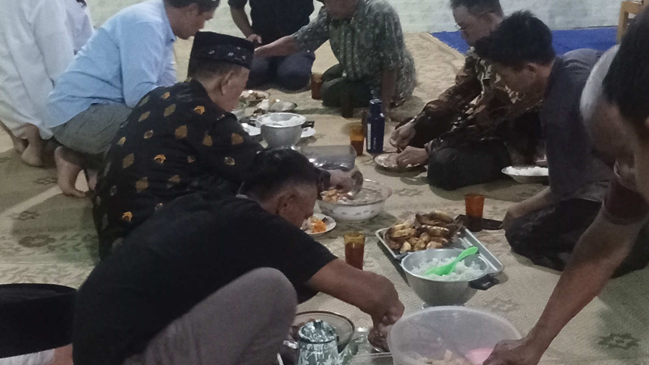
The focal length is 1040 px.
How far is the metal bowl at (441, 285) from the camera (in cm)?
313.6
